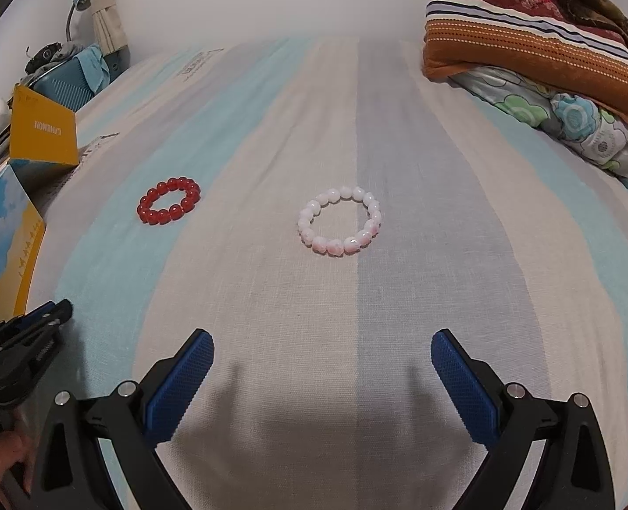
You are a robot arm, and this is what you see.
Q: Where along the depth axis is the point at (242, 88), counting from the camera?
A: 48.1 cm.
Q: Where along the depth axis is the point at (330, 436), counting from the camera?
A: 12.5 cm.
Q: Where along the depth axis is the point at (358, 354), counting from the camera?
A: 15.5 cm.
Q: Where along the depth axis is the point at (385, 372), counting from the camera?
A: 14.7 cm.
